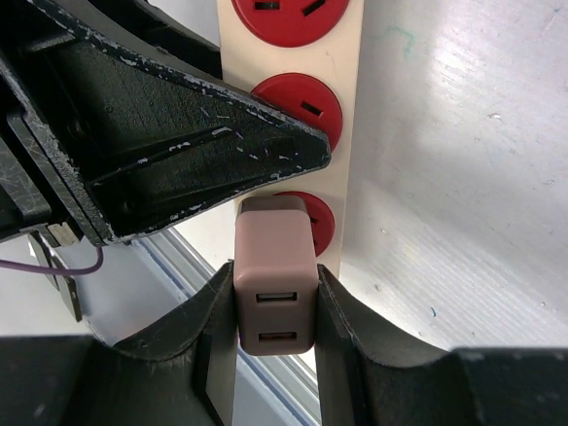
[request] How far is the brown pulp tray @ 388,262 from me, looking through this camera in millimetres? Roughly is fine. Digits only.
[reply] no brown pulp tray in this image
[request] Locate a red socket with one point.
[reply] 322,228
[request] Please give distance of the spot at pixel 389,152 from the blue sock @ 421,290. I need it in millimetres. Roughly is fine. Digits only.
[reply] not in frame
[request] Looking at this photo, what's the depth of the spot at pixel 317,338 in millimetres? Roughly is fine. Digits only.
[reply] 76
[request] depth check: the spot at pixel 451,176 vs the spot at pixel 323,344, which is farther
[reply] spot at pixel 451,176
